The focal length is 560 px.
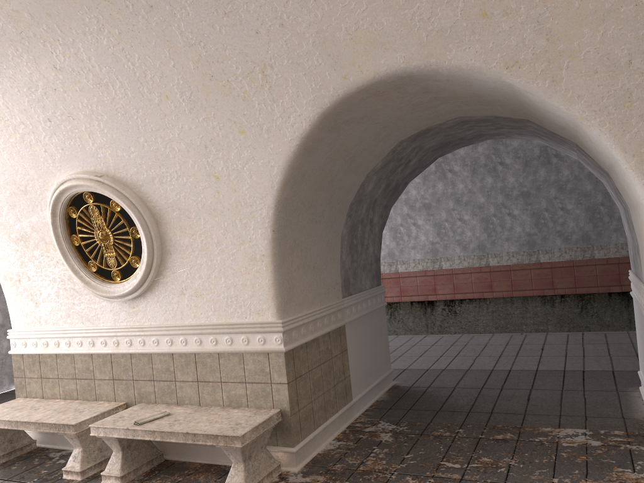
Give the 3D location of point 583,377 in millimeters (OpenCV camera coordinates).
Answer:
(2983, 1547, 6367)

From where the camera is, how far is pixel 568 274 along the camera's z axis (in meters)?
11.1

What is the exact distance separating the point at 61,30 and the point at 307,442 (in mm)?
3672

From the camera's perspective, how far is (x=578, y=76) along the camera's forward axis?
3.19 metres

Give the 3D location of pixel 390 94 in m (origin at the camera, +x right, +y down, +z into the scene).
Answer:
(0.48, -1.04, 3.94)

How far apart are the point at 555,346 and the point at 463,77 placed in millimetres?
5678

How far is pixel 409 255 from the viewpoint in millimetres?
12460

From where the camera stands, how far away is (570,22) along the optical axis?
9.99ft

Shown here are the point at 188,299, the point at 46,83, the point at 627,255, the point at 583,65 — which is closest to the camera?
the point at 583,65

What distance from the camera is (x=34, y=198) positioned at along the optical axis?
206 inches

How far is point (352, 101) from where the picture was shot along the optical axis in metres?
3.84

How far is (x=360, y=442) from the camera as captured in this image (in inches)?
198

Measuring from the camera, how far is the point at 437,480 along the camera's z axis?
4.12 meters

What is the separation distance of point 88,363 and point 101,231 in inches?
54.0

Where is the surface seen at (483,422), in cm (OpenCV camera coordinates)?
(151, 169, 521)

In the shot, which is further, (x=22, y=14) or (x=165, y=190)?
(x=165, y=190)

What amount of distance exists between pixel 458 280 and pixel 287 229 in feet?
26.8

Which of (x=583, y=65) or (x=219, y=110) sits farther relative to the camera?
(x=219, y=110)

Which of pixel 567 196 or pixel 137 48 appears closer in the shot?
pixel 137 48

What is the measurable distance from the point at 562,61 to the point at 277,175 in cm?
206

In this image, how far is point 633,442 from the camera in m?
4.44

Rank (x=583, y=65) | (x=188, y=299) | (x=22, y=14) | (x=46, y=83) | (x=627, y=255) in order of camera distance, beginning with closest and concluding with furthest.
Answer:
(x=583, y=65), (x=22, y=14), (x=46, y=83), (x=188, y=299), (x=627, y=255)

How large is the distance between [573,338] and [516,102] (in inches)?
217
